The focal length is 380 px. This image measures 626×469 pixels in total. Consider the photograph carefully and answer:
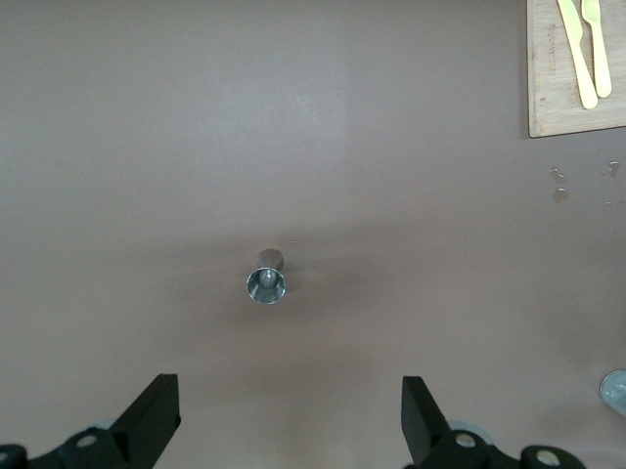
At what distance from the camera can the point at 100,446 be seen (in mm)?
102

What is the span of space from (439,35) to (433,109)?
0.101 meters

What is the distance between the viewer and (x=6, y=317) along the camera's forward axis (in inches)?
22.08

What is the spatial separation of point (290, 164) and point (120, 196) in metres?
0.247

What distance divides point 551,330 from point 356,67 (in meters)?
0.542

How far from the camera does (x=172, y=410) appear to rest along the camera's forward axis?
15.2 centimetres

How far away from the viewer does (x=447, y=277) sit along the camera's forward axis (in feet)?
2.001

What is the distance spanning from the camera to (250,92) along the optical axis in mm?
527

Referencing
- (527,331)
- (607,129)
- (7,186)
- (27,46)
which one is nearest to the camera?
(27,46)

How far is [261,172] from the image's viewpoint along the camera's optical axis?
0.551 meters

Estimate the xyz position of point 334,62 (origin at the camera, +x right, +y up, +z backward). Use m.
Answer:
(0.025, 0.247, -0.527)

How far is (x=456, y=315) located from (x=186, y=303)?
43.5 centimetres

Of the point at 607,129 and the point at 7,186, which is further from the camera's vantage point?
the point at 607,129

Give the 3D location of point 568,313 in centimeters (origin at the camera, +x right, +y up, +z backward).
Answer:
(43.2, -12.7, -64.3)

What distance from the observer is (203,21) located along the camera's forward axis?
50.3cm

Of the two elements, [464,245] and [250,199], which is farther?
[464,245]

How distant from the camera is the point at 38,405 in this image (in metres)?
0.594

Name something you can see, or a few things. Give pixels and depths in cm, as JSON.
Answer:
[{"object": "jigger", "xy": [266, 278], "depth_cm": 54.5}]
